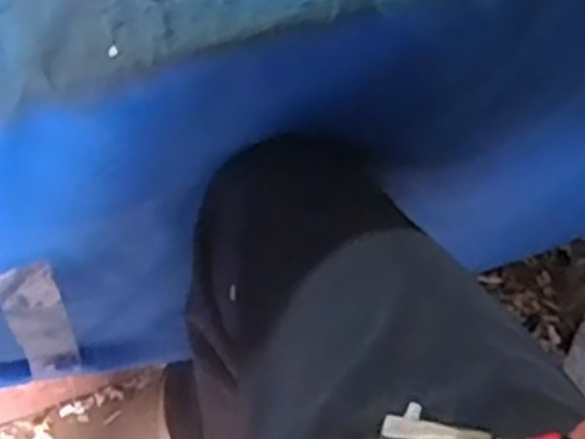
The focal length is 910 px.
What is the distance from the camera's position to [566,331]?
3.469 feet

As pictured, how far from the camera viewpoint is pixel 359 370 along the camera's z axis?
18.26 inches

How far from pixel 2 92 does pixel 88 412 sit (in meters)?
0.633

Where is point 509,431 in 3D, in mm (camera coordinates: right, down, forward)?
(105, 102, 451)

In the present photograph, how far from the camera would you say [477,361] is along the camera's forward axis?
1.538ft

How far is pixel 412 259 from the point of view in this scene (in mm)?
506

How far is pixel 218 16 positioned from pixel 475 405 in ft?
0.750

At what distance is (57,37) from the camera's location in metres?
0.423

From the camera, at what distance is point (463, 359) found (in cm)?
47.0

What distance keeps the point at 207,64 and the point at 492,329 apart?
8.03 inches

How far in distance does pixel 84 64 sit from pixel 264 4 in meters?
0.094

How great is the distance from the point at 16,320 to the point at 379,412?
1.128 ft

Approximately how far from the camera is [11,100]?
0.407 m

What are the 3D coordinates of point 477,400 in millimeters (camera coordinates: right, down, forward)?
(91, 88, 458)

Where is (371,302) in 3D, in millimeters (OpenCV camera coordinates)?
(43, 44, 496)

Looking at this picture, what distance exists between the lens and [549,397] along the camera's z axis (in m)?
0.458

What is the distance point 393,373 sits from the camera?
0.463 metres
